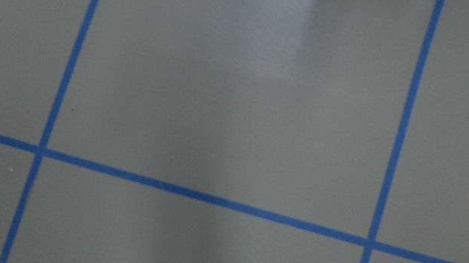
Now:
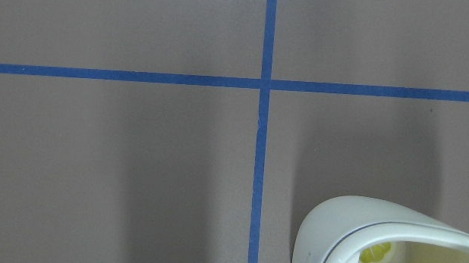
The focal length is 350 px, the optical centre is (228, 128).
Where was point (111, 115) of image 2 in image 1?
[232, 244]
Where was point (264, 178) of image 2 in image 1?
out of view
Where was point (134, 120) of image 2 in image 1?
[251, 253]
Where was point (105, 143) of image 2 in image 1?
out of view
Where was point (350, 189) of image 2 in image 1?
out of view
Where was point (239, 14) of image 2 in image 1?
[361, 181]
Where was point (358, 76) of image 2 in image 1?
[450, 257]
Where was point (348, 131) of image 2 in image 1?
out of view
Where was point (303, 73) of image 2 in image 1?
[405, 243]
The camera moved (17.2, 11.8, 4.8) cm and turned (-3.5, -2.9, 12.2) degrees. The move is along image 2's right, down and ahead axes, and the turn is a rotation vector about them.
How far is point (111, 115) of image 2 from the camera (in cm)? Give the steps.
Same point in image 1: (232, 244)
Lens distortion: small
With the camera's turn undone = (232, 244) rotated by (3.5, 2.9, -12.2) degrees = (271, 216)
Shift in x = 271 − 111 = 160 px
Pixels from centre = 271 − 228 = 43 px
Depth = (focal length × move right − pixels from centre × move ahead) / shift = (350 × 17.2 − 43 × 4.8) / 160 = (6020 − 206.4) / 160 = 5813.6 / 160 = 36.3 cm
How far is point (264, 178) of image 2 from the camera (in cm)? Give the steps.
Same point in image 1: out of view, so can't triangulate
Depth by eye ≈ 35.7 cm
